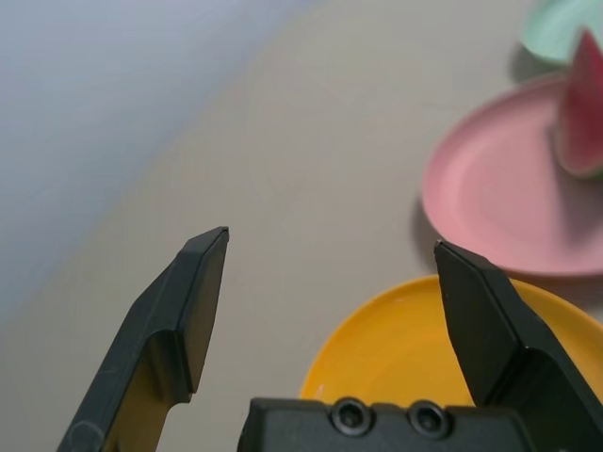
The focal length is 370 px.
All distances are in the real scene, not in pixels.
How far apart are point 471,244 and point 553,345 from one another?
7.71 inches

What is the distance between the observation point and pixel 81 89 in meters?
0.590

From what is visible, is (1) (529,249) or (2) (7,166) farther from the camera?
(2) (7,166)

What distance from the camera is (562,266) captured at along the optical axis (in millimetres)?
215

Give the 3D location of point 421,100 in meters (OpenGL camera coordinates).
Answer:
(0.134, 0.142, -0.411)

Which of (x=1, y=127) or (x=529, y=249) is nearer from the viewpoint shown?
(x=529, y=249)

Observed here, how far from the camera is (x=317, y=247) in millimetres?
371

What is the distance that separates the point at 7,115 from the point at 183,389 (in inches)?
25.70

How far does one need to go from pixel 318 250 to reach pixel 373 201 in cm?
7.1

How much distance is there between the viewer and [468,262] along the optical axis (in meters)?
0.103

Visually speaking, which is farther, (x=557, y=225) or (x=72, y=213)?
(x=72, y=213)

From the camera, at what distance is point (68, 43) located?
56.5cm

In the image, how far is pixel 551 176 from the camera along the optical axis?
0.848 feet

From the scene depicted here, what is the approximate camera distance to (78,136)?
60.6 cm

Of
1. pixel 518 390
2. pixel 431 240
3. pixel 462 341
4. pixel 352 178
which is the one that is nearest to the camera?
pixel 518 390

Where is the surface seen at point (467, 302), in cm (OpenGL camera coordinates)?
(4.6, -2.0, -10.1)

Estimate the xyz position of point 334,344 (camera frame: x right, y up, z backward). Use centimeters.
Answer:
(2.5, -8.4, -26.9)

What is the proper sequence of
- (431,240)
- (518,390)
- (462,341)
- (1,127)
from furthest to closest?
1. (1,127)
2. (431,240)
3. (462,341)
4. (518,390)

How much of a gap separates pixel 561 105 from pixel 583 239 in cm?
12.3

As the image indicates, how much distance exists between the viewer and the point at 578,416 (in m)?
0.067

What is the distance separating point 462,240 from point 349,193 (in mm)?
147

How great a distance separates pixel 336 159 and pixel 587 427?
386mm

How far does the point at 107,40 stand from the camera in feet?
1.933
